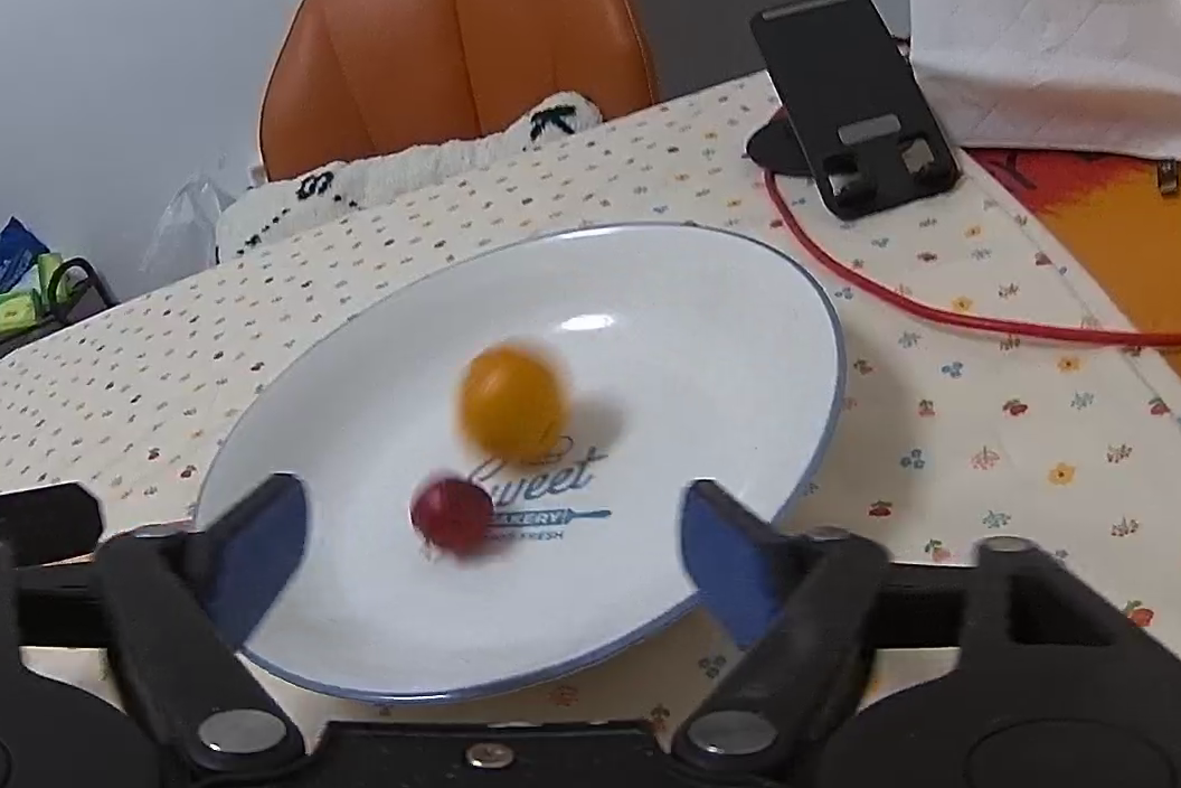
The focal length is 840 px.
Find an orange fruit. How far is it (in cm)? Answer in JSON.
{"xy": [511, 393], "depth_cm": 25.8}
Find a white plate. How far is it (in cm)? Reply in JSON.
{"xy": [698, 347], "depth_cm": 27.1}
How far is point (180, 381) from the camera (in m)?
0.440
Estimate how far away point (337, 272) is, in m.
0.490
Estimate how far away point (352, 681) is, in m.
0.178
